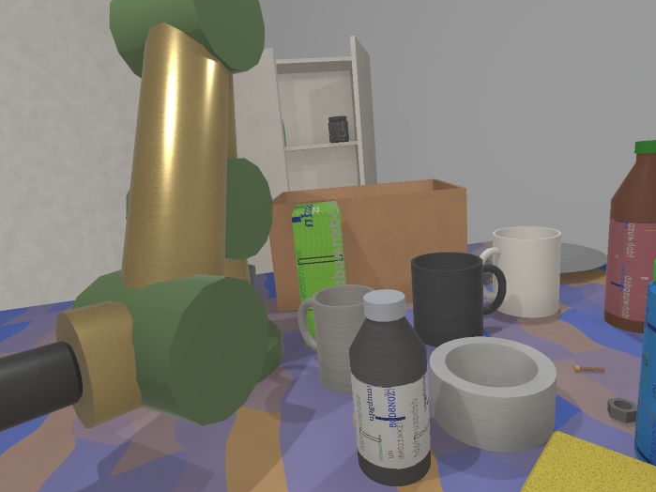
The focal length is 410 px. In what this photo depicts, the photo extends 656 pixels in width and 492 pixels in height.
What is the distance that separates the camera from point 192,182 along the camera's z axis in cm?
34.2

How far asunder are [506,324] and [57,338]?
494 millimetres

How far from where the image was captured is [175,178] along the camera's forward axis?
1.105ft

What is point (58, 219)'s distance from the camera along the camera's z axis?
7.815 feet

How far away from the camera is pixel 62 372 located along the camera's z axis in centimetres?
26.4

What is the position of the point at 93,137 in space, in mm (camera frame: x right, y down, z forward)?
(-1435, -663, 2522)

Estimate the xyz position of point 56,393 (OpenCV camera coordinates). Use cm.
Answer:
(-17.1, 9.3, 26.1)

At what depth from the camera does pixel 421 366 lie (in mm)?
290

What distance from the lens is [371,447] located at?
11.86 inches

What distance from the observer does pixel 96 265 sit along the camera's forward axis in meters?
2.576

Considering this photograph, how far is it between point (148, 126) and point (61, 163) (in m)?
2.478

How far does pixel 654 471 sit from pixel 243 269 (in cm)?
38.3

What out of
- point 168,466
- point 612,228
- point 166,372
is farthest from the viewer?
point 612,228

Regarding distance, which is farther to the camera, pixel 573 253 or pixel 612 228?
pixel 573 253

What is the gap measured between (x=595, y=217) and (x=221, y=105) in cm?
266.8

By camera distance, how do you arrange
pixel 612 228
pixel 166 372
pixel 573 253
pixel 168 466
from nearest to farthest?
pixel 166 372 → pixel 168 466 → pixel 612 228 → pixel 573 253

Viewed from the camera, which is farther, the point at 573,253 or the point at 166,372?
the point at 573,253

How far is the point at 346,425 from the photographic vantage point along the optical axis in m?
0.372

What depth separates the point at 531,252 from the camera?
532 millimetres

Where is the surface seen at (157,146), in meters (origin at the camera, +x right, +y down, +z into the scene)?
(-0.143, -0.083, 0.345)

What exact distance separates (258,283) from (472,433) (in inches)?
21.69

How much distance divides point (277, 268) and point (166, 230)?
0.328 metres
